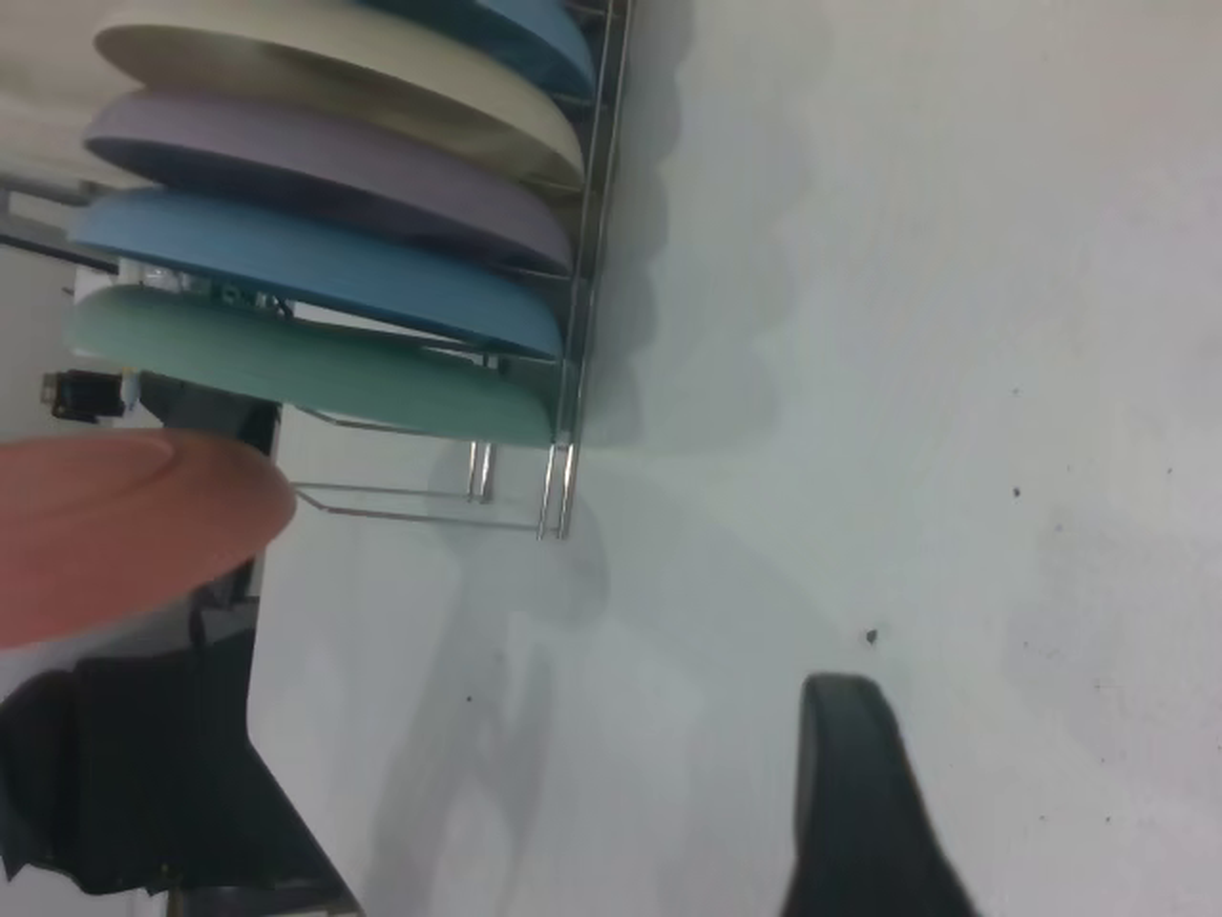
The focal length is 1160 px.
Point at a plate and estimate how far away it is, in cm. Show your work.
Location: (260, 249)
Opposite edges: (91, 207), (556, 323)
Apparent span = sqrt((556 - 91)^2 + (323 - 207)^2) = 479 px
Physical span: about 16.4 cm
Distance = focal length * physical span / apparent span = 1160 * 16.4 / 479 = 39.7 cm
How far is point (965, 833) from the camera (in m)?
0.30
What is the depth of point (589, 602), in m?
0.48
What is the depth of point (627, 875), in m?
0.44
